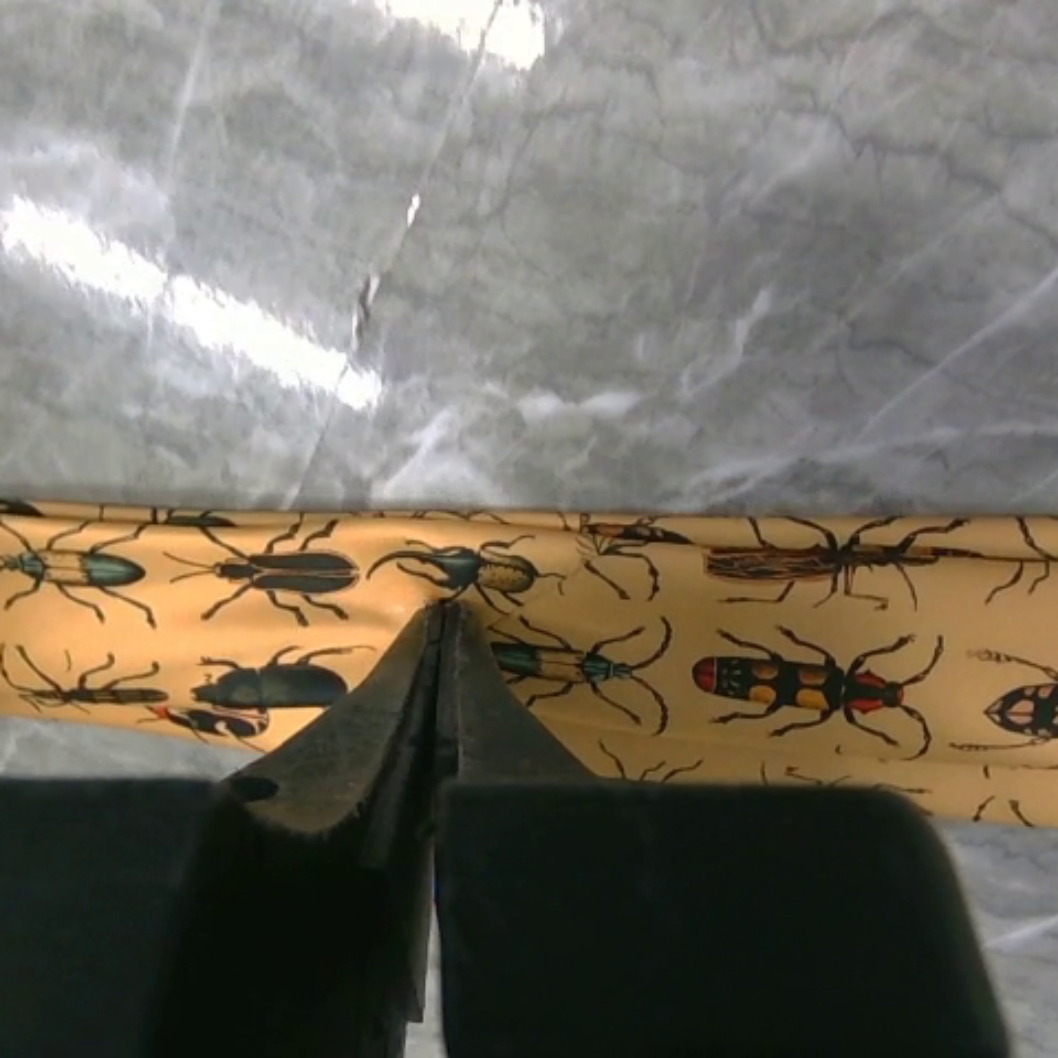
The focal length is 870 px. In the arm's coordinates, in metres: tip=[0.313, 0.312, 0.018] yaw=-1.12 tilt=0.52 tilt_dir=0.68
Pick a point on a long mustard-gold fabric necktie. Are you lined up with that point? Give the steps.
Long mustard-gold fabric necktie: pixel (955, 662)
Going straight down, the gripper lands at: (444, 631)
Offset right in the picture: about 0.084 m
Offset up in the picture: about -0.001 m
Picture right, in the arm's axes = (cos(yaw), sin(yaw)) = (cos(-1.12), sin(-1.12)) = (0.436, -0.900)
Picture up, in the arm's axes = (-sin(yaw), cos(yaw)) = (0.900, 0.436)
Move = offset right * picture right + offset up * picture up = 0.084 * (0.436, -0.900) + (-0.001) * (0.900, 0.436) = (0.036, -0.076) m
Goal = tip + move = (0.313, 0.312) + (0.036, -0.076) = (0.349, 0.236) m
Length of the move = sqrt(0.036^2 + (-0.076)^2) = 0.084 m
Lined up (within 0.02 m)? 0.084 >= 0.02, so no
